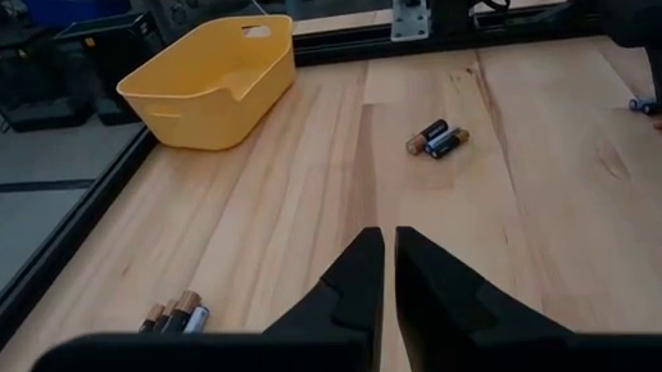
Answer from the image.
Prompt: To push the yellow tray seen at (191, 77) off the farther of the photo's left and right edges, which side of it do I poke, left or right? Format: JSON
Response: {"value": "left"}

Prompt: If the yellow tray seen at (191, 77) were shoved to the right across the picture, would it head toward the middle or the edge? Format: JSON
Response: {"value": "the middle"}

